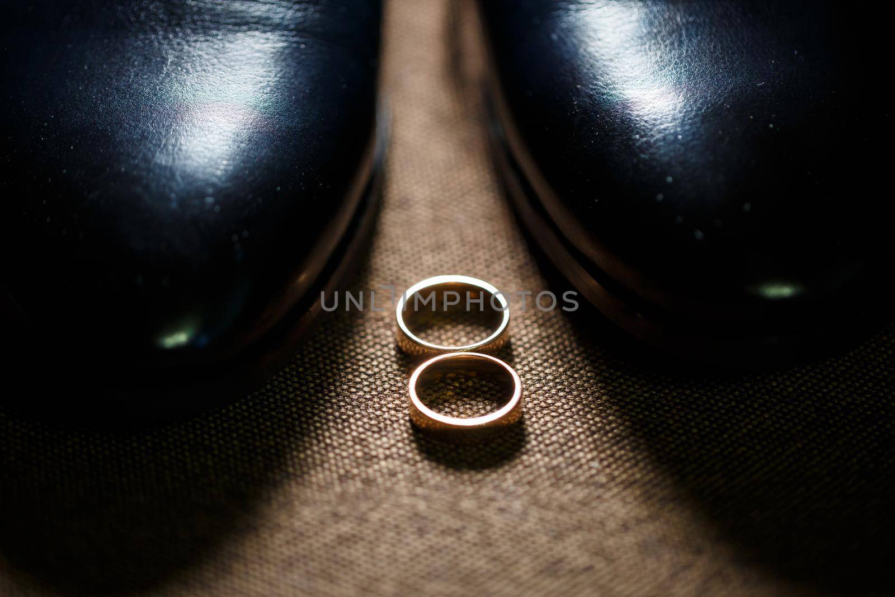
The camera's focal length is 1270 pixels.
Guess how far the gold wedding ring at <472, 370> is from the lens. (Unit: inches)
Approximately 9.7 in.
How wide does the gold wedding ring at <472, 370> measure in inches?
My estimate is 0.8 in.
